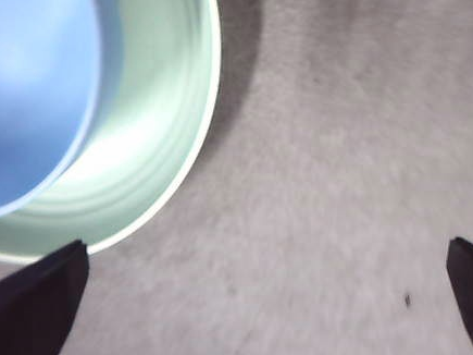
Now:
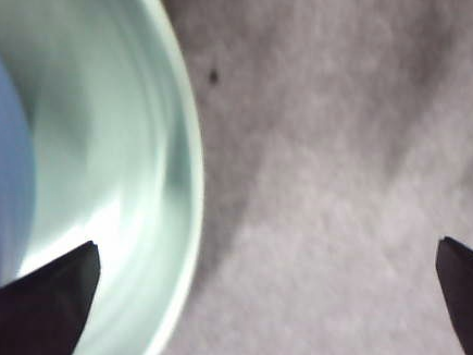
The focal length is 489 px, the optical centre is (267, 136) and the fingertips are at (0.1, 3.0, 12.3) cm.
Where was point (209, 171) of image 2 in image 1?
[227, 34]
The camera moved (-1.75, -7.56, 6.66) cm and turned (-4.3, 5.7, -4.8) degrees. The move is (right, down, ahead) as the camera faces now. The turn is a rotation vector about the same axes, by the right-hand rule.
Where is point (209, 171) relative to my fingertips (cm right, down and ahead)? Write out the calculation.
Same point in image 1: (227, 34)
Lens distortion: small
Without the rotation = (227, 34) rotated by (4.3, -5.7, 4.8) degrees = (187, -12)
Shift in y = -12 - 171 = -183 px
Pixels from centre = -12 - 136 = -148 px
Depth = (focal length * move down - pixels from centre * move ahead) / shift = (489 * (-7.56) - (-148) * 6.66) / (-183) = (-3696.84 - (-985.68)) / (-183) = -2711.16 / (-183) = 14.8 cm
Right of the camera = (x - centre x) * depth / focal length = (209 - 267) * 14.8 / 489 = -1.8 cm
Down from the camera = (y - centre y) * depth / focal length = (171 - 136) * 14.8 / 489 = 1.1 cm
Offset = (right, down, depth) - fingertips = (-1.8, 1.1, 14.8) - (0.1, 3.0, 12.3) = (-1.9, -1.9, 2.5) cm
Between the fingers? no
